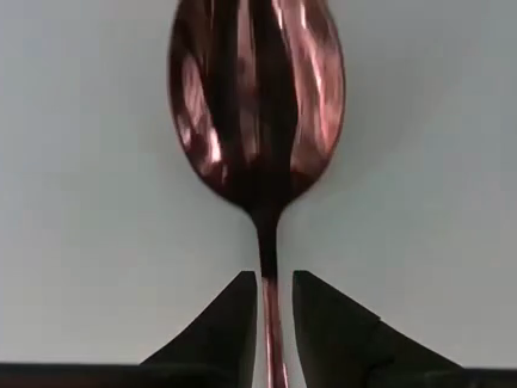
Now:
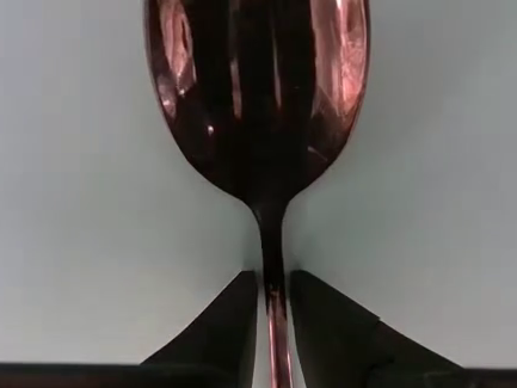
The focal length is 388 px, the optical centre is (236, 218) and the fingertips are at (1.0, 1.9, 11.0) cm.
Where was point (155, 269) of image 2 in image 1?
[161, 270]
